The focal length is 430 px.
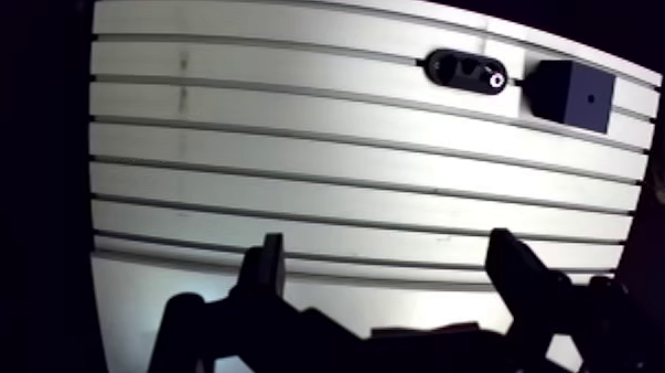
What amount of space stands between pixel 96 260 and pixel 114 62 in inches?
10.12

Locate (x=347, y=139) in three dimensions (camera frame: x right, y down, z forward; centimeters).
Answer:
(1.8, -5.5, 49.3)

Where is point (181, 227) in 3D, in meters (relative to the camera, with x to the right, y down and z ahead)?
(-0.187, 0.051, 0.500)

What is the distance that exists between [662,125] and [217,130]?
2.048 metres

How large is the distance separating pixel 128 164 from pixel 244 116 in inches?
6.21

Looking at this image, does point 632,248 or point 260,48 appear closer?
point 260,48

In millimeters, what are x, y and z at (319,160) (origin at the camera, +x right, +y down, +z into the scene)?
(-15, -30, 492)

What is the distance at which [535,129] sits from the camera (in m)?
0.504

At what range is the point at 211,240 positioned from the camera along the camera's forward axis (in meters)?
0.507

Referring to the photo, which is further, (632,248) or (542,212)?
(632,248)

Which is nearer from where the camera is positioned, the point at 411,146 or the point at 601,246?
the point at 411,146

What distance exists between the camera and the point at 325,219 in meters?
0.516

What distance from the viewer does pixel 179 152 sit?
0.474 metres

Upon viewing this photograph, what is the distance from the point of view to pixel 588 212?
0.545m

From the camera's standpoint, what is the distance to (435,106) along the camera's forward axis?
0.488 m

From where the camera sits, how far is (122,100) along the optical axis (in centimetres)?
45.1

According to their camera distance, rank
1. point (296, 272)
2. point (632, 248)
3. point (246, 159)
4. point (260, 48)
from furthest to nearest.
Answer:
1. point (632, 248)
2. point (296, 272)
3. point (246, 159)
4. point (260, 48)

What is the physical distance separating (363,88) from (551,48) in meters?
0.258

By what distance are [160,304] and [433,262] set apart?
36.7 centimetres

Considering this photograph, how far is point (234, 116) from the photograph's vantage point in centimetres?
46.9

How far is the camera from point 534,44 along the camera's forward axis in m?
0.478

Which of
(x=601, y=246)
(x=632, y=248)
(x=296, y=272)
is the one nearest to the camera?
(x=296, y=272)

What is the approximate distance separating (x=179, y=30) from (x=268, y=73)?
4.59 inches
